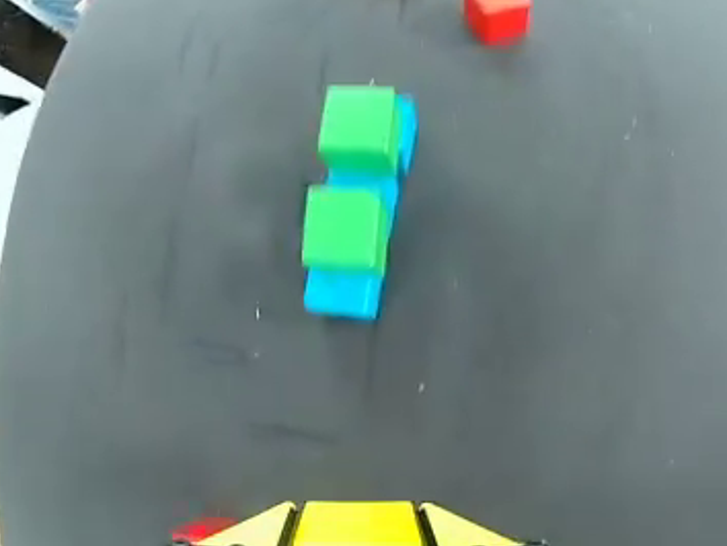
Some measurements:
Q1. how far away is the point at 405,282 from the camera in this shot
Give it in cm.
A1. 21.8

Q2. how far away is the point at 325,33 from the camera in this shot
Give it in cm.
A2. 25.8

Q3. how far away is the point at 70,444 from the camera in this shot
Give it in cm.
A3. 24.2

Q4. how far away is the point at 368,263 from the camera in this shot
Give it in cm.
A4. 16.3

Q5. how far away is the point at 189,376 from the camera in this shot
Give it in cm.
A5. 23.2

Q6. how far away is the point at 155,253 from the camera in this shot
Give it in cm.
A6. 25.2

